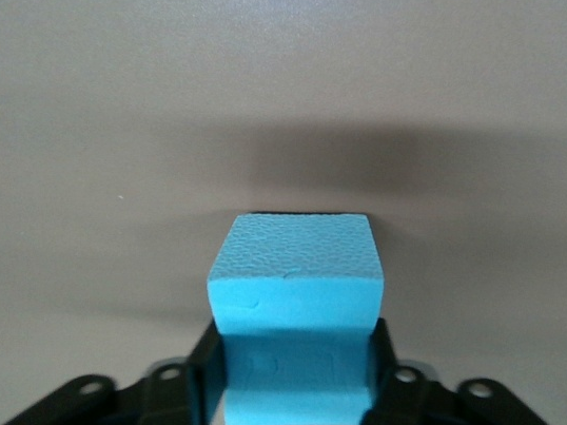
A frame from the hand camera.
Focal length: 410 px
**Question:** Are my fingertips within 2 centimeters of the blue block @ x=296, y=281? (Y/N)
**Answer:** N

